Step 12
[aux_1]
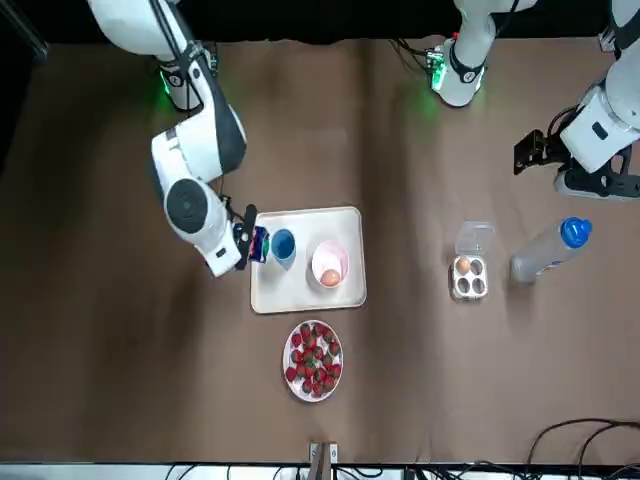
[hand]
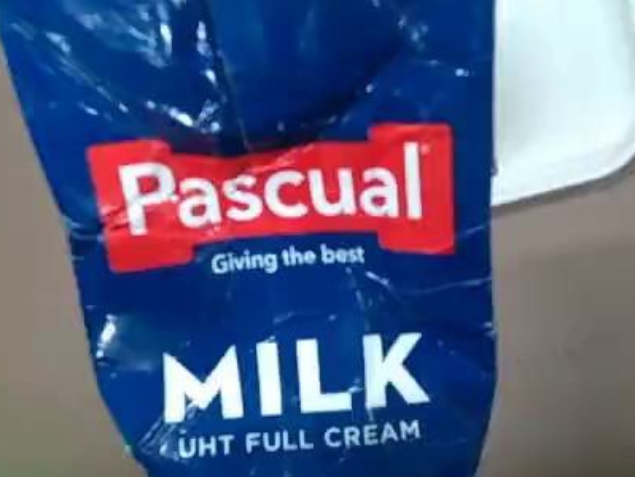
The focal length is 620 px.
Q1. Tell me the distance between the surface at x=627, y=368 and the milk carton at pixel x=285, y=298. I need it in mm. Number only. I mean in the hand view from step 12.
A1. 292

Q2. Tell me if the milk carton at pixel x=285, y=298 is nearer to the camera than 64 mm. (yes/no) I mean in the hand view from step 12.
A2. No

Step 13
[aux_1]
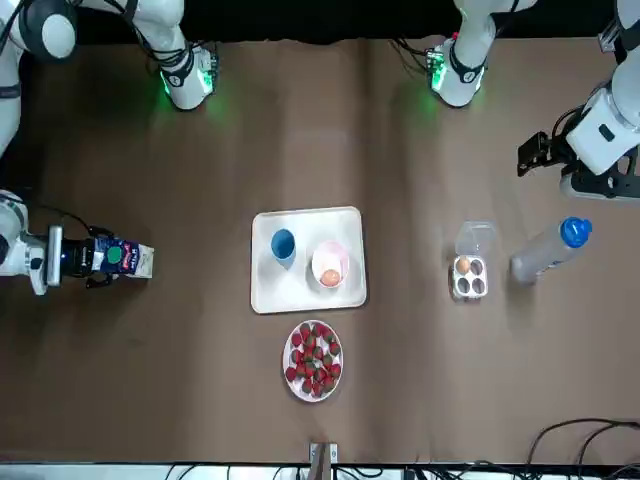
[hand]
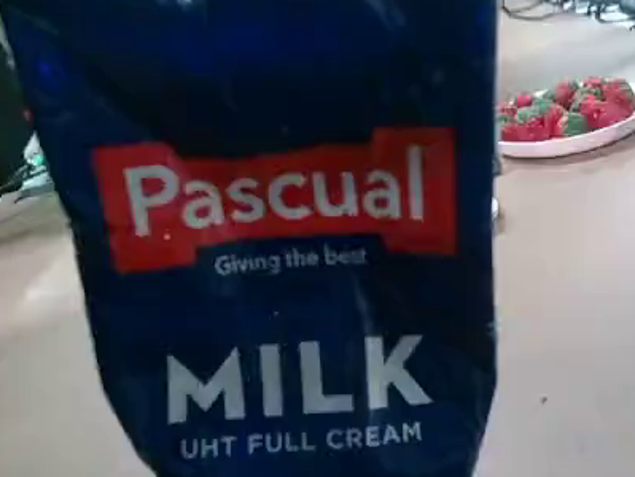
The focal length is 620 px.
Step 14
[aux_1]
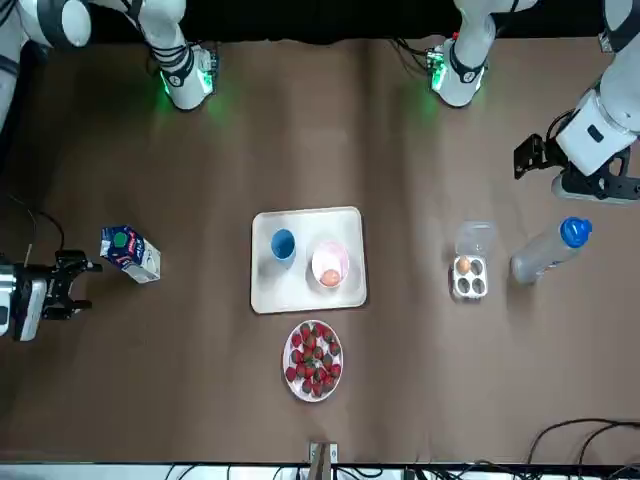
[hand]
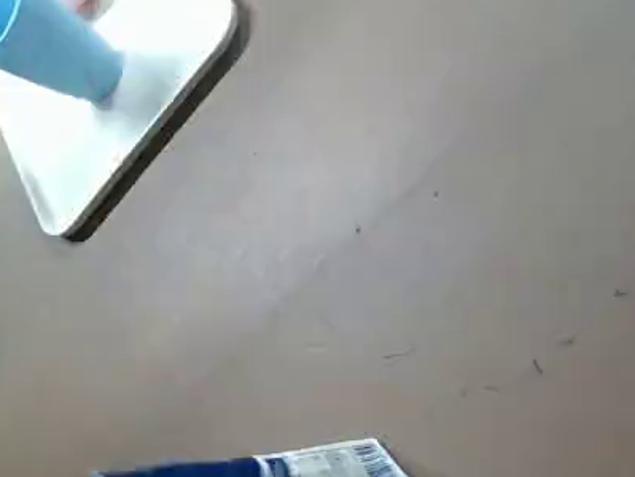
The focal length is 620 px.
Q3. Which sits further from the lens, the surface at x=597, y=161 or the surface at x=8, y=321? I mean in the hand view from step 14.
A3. surface at x=8, y=321

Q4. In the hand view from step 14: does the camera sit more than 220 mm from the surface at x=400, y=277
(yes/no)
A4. Yes

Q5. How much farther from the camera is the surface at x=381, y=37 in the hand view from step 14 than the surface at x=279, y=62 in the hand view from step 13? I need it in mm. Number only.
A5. 348

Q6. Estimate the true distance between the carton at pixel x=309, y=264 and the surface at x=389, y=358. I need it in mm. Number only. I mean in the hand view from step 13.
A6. 18

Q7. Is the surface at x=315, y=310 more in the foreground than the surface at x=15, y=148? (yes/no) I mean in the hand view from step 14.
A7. Yes

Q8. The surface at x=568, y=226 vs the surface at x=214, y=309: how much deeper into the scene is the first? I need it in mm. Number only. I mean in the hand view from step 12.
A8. 219

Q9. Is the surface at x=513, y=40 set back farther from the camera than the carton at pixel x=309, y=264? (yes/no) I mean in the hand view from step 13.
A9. Yes

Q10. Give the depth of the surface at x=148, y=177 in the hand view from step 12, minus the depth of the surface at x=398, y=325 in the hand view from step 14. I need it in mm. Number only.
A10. -276

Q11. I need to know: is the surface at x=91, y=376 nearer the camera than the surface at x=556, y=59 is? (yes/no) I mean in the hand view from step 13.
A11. Yes

